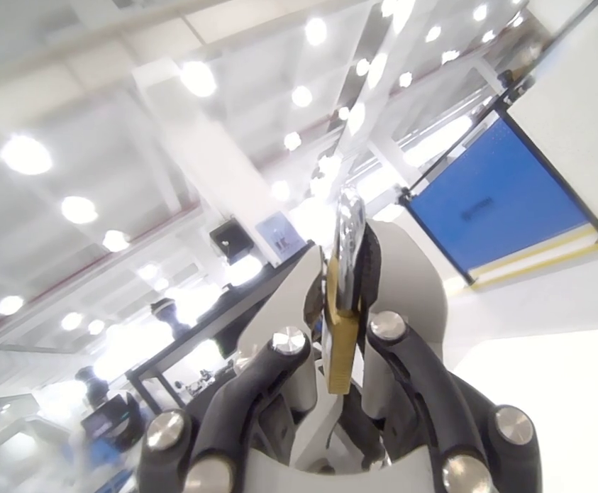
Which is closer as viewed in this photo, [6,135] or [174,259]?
[6,135]

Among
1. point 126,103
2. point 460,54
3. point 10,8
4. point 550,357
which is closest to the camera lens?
point 550,357

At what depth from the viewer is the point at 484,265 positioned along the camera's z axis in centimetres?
306.3

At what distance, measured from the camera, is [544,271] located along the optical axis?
2253 millimetres

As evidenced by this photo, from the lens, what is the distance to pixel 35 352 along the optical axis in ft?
18.820

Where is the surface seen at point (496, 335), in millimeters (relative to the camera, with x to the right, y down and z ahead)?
(1284, 588, 2076)

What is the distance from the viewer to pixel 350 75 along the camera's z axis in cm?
483.7

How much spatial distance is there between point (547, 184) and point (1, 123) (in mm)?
3802

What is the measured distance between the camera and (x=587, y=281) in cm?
170.6

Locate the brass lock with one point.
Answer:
(342, 346)

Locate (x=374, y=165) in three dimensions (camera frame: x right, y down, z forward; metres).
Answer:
(1.315, -1.464, 6.079)

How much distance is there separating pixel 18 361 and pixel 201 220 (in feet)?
11.208

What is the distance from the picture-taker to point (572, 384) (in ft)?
1.185

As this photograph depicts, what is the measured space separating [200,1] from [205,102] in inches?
39.51

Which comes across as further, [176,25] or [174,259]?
[174,259]

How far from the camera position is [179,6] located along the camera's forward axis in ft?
9.568

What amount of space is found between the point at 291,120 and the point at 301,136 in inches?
18.81

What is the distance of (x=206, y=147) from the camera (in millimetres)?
3282
